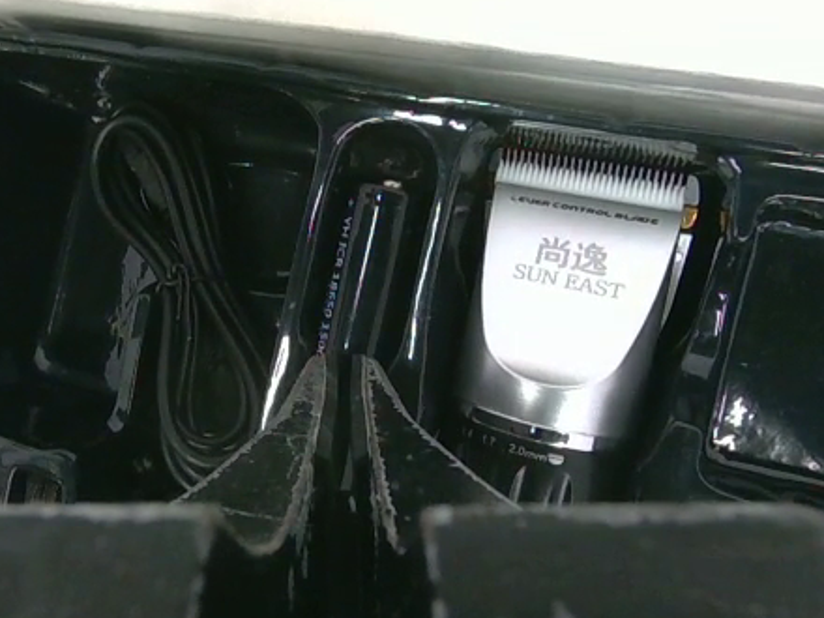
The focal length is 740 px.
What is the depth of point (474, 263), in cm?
15.5
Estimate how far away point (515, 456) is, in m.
0.142
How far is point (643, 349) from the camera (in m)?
0.139
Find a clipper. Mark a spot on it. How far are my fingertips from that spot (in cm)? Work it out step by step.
Where the fingertips would meet: at (346, 376), depth: about 14.9 cm
Clipper: at (594, 214), depth: about 14.9 cm
Ahead = object depth - fingertip depth = 14.9 - 14.9 = 0.0 cm
Right of the fingertips: about 5.0 cm
Down from the fingertips: about -3.3 cm
Distance = sqrt(ahead^2 + right^2 + down^2) = sqrt(0.0^2 + 5.0^2 + (-3.3)^2) = 6.0 cm
